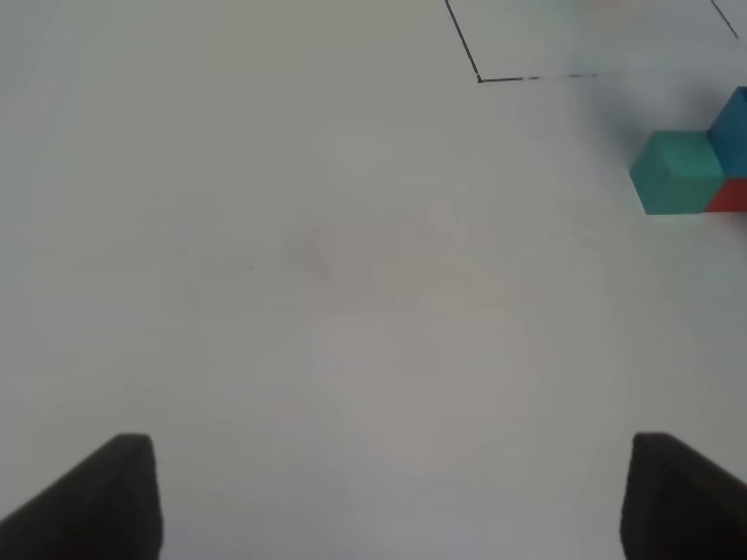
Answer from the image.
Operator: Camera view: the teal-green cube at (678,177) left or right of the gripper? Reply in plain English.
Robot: Right, no doubt.
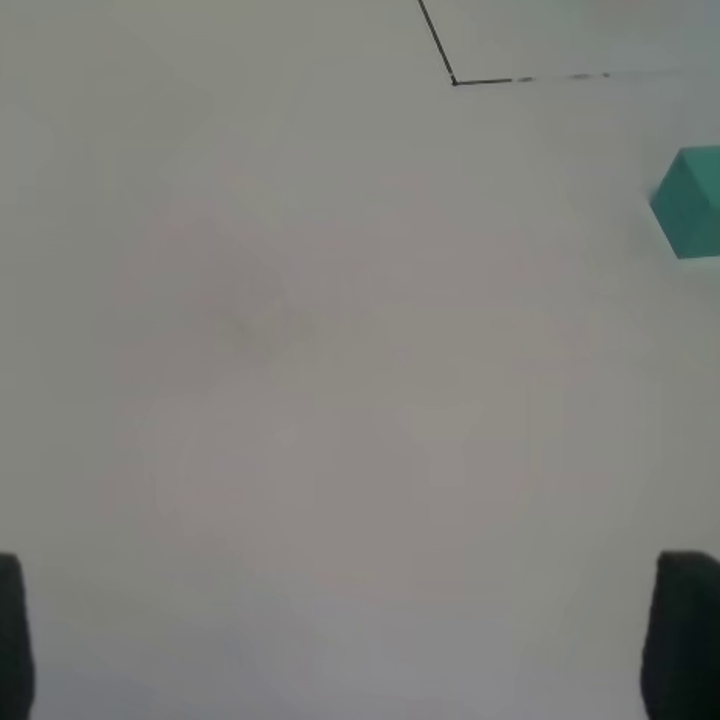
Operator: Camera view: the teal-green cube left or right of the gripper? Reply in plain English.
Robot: Right, no doubt.
